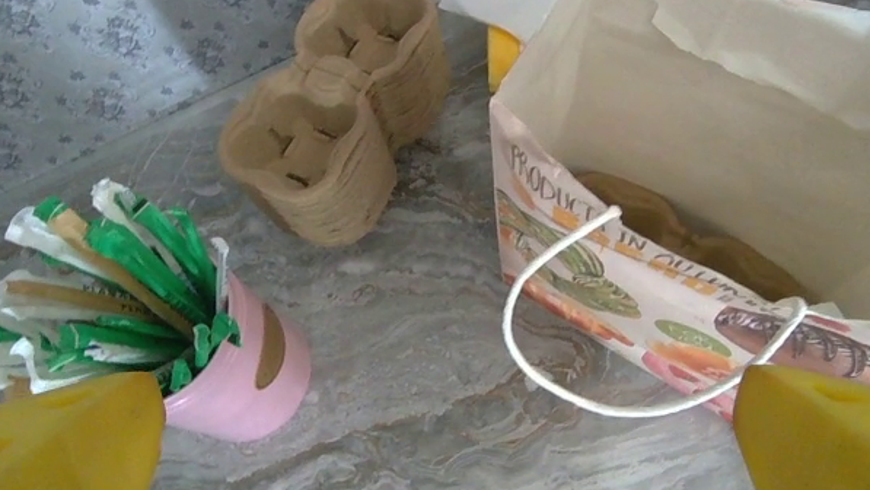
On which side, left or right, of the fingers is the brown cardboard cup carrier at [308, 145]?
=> left
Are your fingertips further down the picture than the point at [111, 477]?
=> no
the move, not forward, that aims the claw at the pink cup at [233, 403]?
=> left: 13.6 centimetres and down: 21.5 centimetres
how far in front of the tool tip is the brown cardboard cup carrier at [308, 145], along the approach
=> 36.5 centimetres
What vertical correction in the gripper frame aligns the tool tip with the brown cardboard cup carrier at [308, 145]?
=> down: 9.9 centimetres
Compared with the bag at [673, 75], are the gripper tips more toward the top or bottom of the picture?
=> bottom
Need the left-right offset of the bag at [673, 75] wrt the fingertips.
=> right: 13.6 centimetres
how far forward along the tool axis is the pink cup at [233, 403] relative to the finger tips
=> 20.2 centimetres
